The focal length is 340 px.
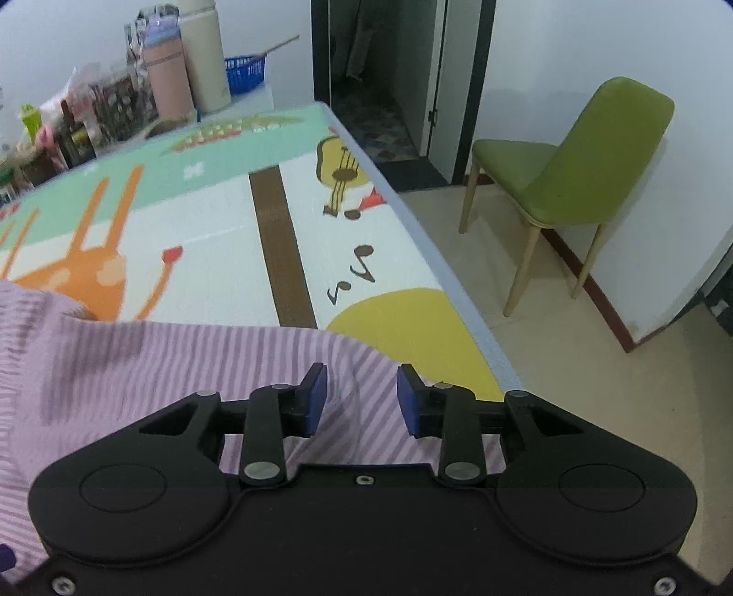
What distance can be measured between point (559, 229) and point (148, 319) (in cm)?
157.6

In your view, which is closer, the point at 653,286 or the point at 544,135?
the point at 653,286

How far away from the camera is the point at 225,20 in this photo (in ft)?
2.763

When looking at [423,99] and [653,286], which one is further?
[423,99]

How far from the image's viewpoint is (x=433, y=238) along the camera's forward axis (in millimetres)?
1443

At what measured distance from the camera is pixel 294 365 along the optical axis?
0.623ft

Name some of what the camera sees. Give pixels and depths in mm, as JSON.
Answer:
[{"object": "green chair", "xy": [568, 184], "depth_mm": 800}, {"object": "striped sleeve", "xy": [193, 367], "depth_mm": 185}]

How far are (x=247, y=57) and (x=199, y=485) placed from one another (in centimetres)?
79.6

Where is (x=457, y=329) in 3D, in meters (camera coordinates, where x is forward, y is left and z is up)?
(0.219, -0.062, -0.029)

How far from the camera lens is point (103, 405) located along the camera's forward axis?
160mm

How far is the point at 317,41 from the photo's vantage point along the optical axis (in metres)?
1.015

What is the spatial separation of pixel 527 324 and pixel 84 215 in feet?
4.242

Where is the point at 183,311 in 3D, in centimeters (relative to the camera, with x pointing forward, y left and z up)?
(22.0, 12.9, -2.0)

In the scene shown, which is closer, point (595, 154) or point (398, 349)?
point (398, 349)

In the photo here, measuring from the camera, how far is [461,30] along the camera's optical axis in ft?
3.925

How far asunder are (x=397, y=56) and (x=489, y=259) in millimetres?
1806

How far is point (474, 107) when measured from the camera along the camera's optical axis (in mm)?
1386

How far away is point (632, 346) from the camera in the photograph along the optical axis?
1.038m
